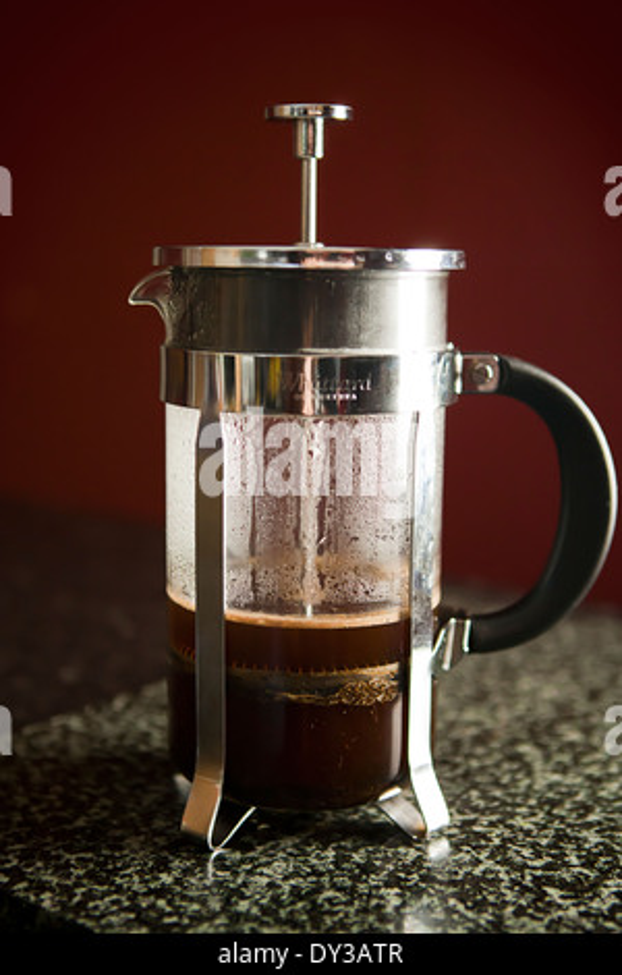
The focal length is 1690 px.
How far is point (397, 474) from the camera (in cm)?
58.8
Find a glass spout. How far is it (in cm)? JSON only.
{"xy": [154, 293], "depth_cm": 59.6}
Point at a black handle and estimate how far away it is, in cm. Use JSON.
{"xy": [573, 511], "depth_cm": 60.7}
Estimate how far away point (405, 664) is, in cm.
59.7
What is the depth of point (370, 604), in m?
0.586
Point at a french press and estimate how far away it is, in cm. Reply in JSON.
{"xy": [330, 515], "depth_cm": 58.0}
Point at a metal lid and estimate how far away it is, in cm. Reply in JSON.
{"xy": [307, 258], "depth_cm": 54.9}
